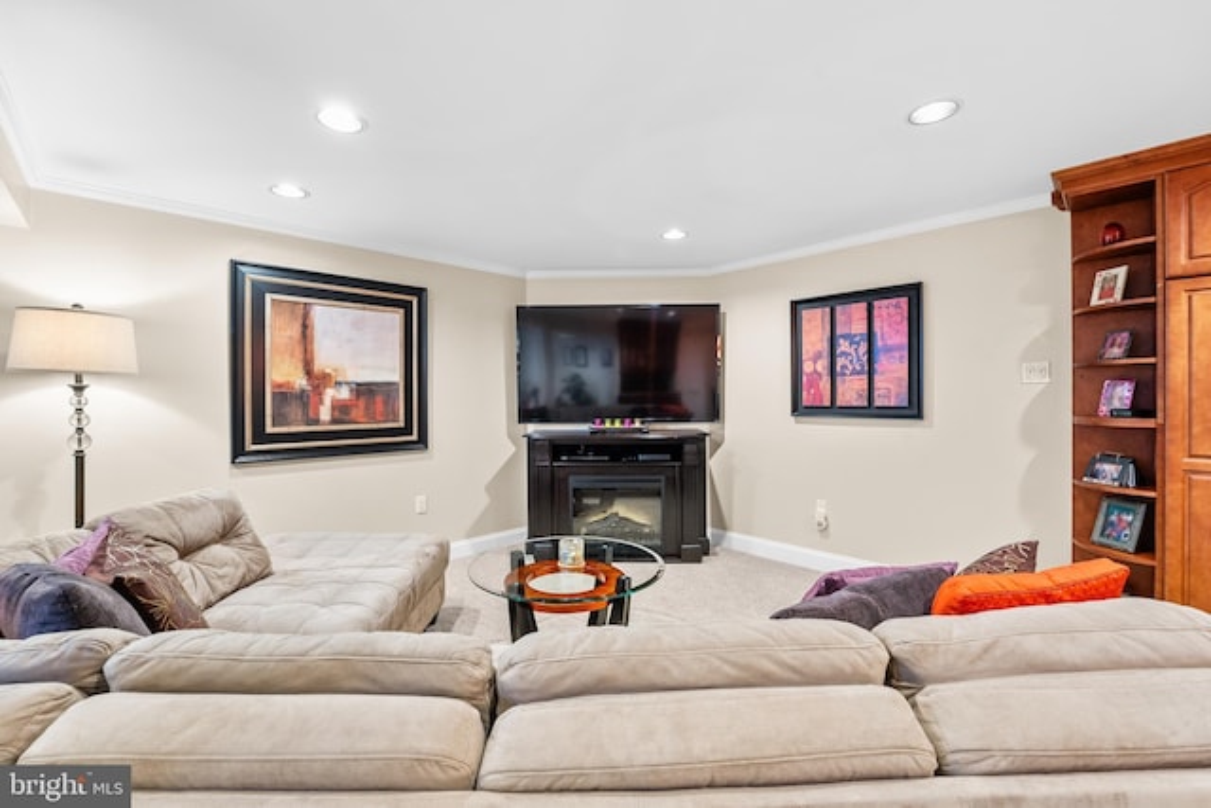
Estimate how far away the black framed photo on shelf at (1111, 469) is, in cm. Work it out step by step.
Edge pixels: (1085, 469), (1140, 477)
Real size ≈ 26.4 cm
Size in pixels = √((1140 - 1085)² + (477 - 469)²) = 56 px
Focal length ≈ 530 px
Distance = focal length · real size / size in pixels = 530 · 26.4 / 56 = 249.9 cm
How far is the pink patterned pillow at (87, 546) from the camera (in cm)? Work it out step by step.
Edge pixels: (56, 566), (110, 522)
Real size ≈ 19.6 cm
Size in pixels = √((110 - 56)² + (566 - 522)²) = 70 px
Distance = focal length · real size / size in pixels = 530 · 19.6 / 70 = 148.4 cm
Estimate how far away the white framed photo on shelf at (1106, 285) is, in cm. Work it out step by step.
Edge pixels: (1109, 267), (1109, 304)
Real size ≈ 17.3 cm
Size in pixels = 304 - 267 = 37 px
Distance = focal length · real size / size in pixels = 530 · 17.3 / 37 = 247.8 cm
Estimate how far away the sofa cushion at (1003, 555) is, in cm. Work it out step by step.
Edge pixels: (958, 571), (1036, 568)
Real size ≈ 21.6 cm
Size in pixels = √((1036 - 958)² + (571 - 568)²) = 78 px
Distance = focal length · real size / size in pixels = 530 · 21.6 / 78 = 146.8 cm
